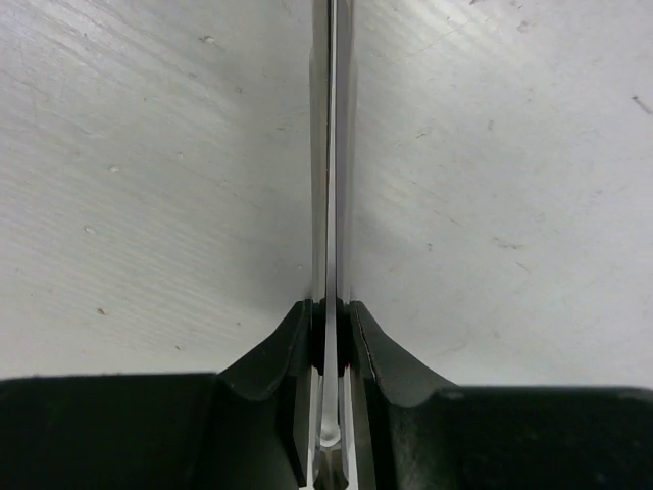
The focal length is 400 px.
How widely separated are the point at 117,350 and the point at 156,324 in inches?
0.90

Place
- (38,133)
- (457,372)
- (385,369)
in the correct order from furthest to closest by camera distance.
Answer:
(457,372) → (38,133) → (385,369)

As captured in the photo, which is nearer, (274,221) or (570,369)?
(274,221)

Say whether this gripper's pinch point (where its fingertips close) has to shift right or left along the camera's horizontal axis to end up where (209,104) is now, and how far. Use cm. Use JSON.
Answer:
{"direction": "left", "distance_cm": 3.3}

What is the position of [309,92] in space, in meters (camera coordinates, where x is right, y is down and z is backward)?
(-0.007, -0.044, -0.111)

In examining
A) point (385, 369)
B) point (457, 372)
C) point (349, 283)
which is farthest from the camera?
point (457, 372)

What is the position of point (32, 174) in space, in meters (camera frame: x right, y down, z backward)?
(-0.090, -0.023, -0.118)

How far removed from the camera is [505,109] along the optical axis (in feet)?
0.387

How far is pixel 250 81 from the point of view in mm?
109

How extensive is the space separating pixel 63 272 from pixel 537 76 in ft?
0.538

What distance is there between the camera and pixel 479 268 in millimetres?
151

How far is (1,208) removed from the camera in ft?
0.405

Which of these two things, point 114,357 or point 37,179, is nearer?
point 37,179

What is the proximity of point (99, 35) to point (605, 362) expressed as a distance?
233mm

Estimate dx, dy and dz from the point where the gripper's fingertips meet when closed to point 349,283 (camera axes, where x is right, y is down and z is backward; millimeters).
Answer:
(7, -6, -1)

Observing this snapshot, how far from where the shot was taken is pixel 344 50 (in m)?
0.106

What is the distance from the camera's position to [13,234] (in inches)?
5.06

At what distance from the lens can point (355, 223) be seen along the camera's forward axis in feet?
0.445

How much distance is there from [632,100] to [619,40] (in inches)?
0.76

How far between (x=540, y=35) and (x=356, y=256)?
0.085m

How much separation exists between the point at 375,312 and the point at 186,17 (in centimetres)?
11.5

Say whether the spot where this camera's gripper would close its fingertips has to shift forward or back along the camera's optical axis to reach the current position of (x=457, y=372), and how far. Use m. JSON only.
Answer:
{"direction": "forward", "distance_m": 0.034}

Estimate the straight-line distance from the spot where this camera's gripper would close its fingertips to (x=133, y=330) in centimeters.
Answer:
7.8

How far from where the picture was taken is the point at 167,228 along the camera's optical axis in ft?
0.431

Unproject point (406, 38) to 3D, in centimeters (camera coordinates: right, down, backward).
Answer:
(1.9, -5.6, -10.6)

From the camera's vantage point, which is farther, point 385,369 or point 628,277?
point 628,277

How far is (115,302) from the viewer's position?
14.7 cm
